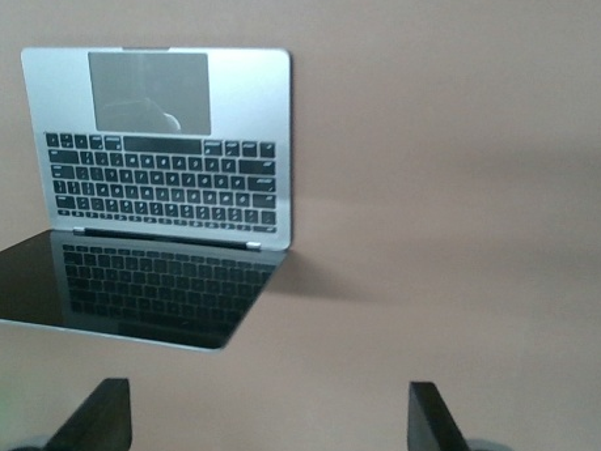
- Depth of the laptop located at (153, 195) from the viewer? It may not be in the frame, in which case answer "skip".
- about 0.573 meters
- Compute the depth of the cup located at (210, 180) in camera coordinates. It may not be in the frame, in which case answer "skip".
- skip
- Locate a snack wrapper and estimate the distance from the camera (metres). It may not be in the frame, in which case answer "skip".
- skip
